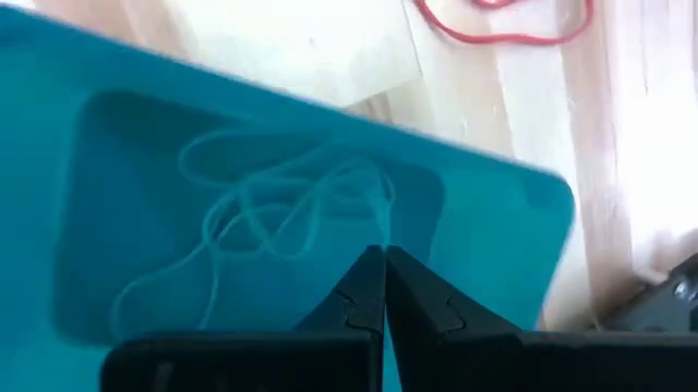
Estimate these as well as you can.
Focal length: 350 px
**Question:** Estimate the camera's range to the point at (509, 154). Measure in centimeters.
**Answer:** 19.8 cm

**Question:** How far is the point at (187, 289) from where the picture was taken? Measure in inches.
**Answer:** 6.0 in

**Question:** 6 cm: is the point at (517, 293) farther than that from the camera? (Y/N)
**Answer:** Y

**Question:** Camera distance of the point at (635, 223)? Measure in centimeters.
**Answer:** 25.0 cm

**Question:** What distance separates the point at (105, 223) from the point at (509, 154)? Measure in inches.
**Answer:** 7.8 in

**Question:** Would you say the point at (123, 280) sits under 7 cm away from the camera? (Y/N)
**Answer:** N

